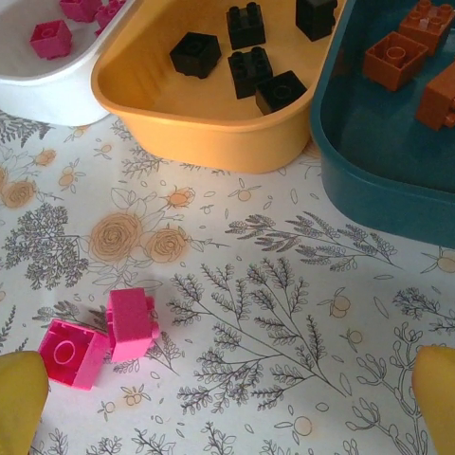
Operator: Is the gripper opening of 30 mm too narrow to fit around the brown lego at pixel (394, 61)? Write 1 for yes and 0 for no.
Robot: 1
Operator: What horizontal direction, left or right, takes the orange tray at pixel (186, 118) to the pink lego at pixel (72, 350) in this picture?
Robot: Left
Operator: left or right: which way should the brown lego at pixel (394, 61) move to be centred horizontally in the shot?
Robot: Left
Operator: Across the image, toward the teal tray at pixel (424, 179), which way does the orange tray at pixel (186, 118) need to go? Left or right?
Robot: Right
Operator: Which direction in the image, down or up, should the brown lego at pixel (394, 61) be moved toward the pink lego at pixel (72, 350)?
Robot: Down
Operator: Measured from the pink lego at pixel (72, 350), is the orange tray at pixel (186, 118) up or down in the camera frame?
Robot: Up
Operator: Considering only width, is the pink lego at pixel (72, 350) narrow enough to pass between fingers opened to 60 mm? Write 1 for yes and 0 for no.
Robot: 1
Operator: with the brown lego at pixel (394, 61) as reference, is the teal tray at pixel (424, 179) up or down in the image
Robot: Down
